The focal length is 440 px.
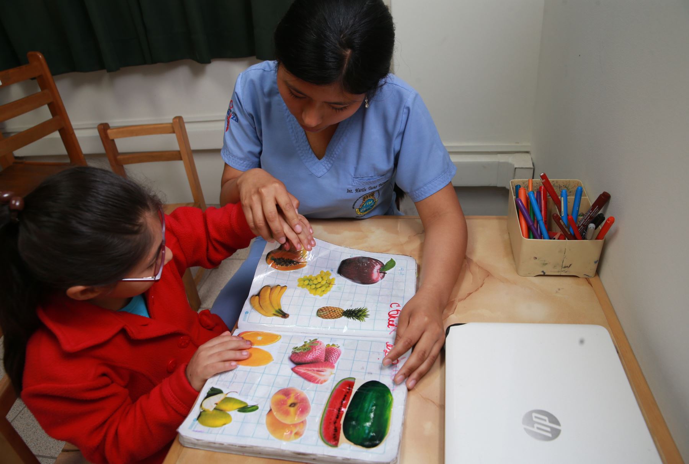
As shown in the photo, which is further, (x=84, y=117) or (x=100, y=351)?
(x=84, y=117)

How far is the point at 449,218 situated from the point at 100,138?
1745 millimetres

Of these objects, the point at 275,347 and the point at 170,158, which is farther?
the point at 170,158

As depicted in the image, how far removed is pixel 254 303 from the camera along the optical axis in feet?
2.37

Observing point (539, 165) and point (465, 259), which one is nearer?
point (465, 259)

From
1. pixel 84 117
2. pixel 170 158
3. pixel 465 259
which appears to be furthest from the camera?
pixel 84 117

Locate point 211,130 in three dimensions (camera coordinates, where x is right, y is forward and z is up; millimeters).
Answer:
(-594, 1968, 454)

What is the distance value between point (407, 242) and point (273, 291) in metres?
0.29

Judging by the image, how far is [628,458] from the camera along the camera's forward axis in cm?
46

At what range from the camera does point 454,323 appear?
2.24 feet

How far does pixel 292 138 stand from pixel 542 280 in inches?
22.1

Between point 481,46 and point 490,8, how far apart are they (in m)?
0.11

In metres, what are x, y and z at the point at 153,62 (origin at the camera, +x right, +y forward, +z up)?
(-0.77, 1.77, 0.68)

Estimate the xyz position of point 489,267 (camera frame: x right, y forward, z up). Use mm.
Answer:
(264, 799, -64)

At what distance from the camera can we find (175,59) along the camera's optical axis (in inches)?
69.5

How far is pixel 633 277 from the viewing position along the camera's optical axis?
2.03 ft

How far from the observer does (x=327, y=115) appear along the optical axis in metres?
0.75

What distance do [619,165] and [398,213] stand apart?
556 millimetres

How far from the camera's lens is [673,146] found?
1.68 ft

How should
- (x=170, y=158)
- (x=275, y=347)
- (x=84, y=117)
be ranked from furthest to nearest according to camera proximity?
(x=84, y=117), (x=170, y=158), (x=275, y=347)

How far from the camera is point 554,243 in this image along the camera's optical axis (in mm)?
722

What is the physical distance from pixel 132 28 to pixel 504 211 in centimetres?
165

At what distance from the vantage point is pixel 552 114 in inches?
47.1
